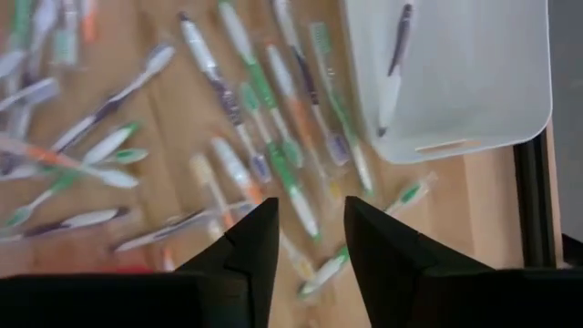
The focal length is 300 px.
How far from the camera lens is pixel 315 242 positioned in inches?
12.81

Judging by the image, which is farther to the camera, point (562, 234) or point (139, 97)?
point (562, 234)

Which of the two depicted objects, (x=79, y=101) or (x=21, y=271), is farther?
(x=21, y=271)

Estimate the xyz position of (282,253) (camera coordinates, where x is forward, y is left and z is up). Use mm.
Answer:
(328, 7, -102)

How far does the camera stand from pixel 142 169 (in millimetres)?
314

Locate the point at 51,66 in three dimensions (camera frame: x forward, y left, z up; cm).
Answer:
(29.2, 23.6, 9.5)

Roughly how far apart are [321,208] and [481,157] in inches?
6.96

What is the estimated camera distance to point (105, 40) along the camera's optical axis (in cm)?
29.3

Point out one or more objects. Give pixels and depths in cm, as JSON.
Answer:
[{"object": "white bin", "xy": [455, 83], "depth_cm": 29.1}]

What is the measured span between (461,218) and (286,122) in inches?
8.48

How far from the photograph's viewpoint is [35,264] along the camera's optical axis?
0.33 m

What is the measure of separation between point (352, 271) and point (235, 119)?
0.684 feet

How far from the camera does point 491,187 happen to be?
0.31 metres

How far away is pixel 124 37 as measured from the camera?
0.960 ft

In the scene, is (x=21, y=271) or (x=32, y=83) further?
(x=21, y=271)

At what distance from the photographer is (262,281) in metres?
0.07

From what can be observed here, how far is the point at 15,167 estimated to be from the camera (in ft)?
1.01

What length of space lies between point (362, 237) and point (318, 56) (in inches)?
9.39
